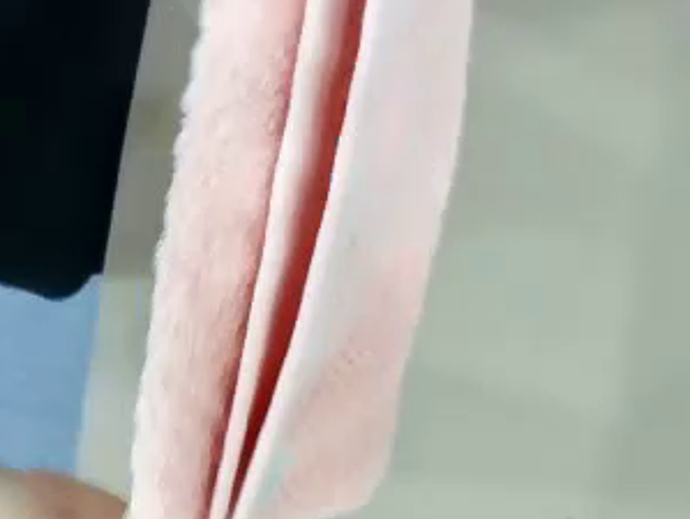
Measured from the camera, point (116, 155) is 707 millimeters away.
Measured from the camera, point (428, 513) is 620 millimeters away.
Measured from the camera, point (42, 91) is 598 millimeters away.
